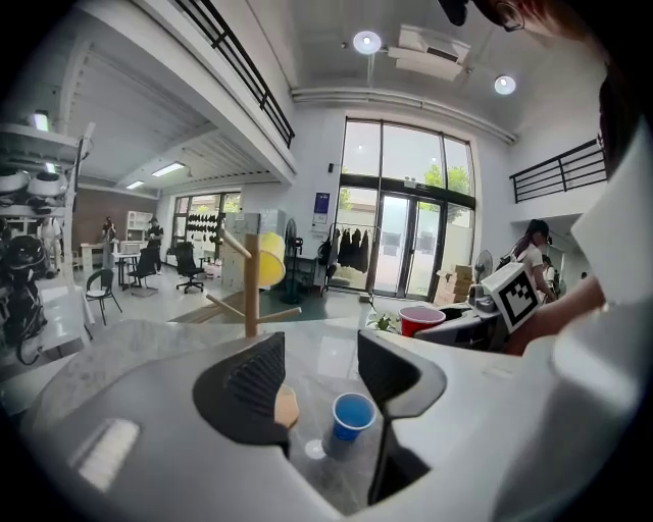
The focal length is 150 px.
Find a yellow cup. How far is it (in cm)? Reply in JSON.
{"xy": [272, 249], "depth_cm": 23.5}
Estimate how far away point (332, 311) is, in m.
2.449
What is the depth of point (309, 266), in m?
3.239
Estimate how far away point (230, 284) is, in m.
3.230
